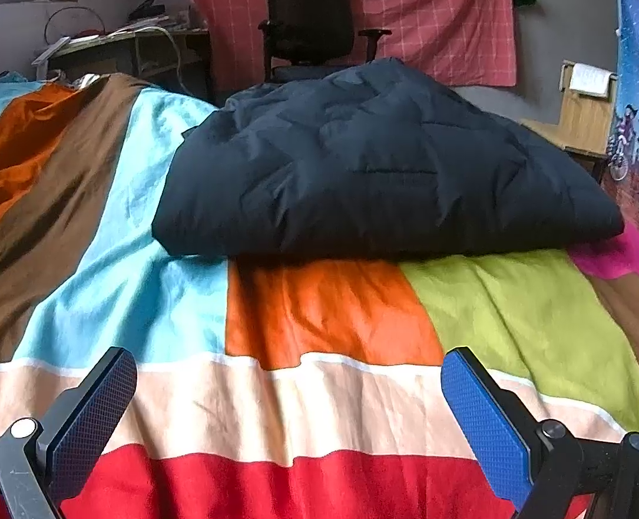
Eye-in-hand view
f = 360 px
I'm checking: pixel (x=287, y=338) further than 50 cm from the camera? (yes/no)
no
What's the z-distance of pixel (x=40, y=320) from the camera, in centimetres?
It's roughly 23.3 cm from the lens.
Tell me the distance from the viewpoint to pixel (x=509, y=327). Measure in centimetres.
It's 28.2 cm away.
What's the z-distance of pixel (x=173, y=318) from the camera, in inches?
Close to 11.3 in.
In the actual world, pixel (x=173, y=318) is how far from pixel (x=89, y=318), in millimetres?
About 76 mm, straight-line.
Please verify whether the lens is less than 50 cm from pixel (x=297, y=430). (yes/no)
yes
